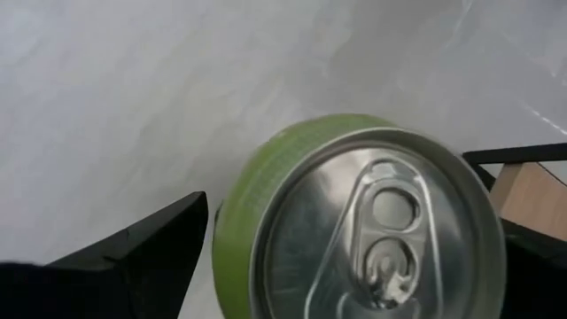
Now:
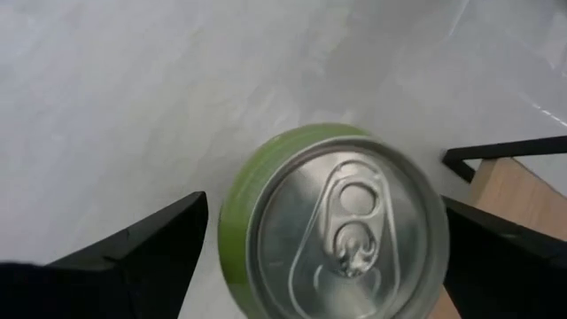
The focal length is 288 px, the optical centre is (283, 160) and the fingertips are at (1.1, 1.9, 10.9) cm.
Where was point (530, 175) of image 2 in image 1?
[557, 181]
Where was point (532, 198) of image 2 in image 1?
[559, 206]
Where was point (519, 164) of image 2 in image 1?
[545, 170]
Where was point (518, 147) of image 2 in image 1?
[543, 152]
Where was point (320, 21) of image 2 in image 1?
[324, 20]
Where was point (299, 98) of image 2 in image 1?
[302, 96]
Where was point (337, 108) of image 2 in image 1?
[343, 107]
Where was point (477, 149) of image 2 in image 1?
[496, 152]
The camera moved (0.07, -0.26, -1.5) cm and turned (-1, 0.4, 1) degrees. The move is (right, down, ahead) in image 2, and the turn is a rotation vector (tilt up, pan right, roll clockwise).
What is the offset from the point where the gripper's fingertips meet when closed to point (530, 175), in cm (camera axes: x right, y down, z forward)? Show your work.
Match in image 1: (557, 181)
Lens distortion: small
Corrected for the turn = (557, 181) rotated by (1, -0.4, -1) degrees = (553, 171)
Disparity in x = 553 - 530 = 23 px
Pixels from centre = 553 - 283 = 270 px
Depth = (focal length * move right - pixels from centre * move ahead) / disparity = (288 * 0.07 - 270 * (-1.5)) / 23 = (20.16 - (-405)) / 23 = 425.16 / 23 = 18.5 cm
Right of the camera: about 16.1 cm
Down from the camera: about 0.9 cm
Offset = (right, down, depth) - fingertips = (16.1, 0.9, 18.5) - (1.1, 1.9, 10.9) = (15.0, -1.0, 7.6) cm
Between the fingers? no
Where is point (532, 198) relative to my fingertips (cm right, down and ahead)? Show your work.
Match in image 1: (559, 206)
Lens distortion: small
Corrected for the turn = (559, 206) rotated by (1, -0.4, -1) degrees = (555, 196)
Disparity in x = 555 - 532 = 23 px
Pixels from centre = 555 - 283 = 272 px
Depth = (focal length * move right - pixels from centre * move ahead) / disparity = (288 * 0.07 - 272 * (-1.5)) / 23 = (20.16 - (-408)) / 23 = 428.16 / 23 = 18.6 cm
Right of the camera: about 16.4 cm
Down from the camera: about 2.5 cm
Offset = (right, down, depth) - fingertips = (16.4, 2.5, 18.6) - (1.1, 1.9, 10.9) = (15.3, 0.6, 7.7) cm
Between the fingers? no
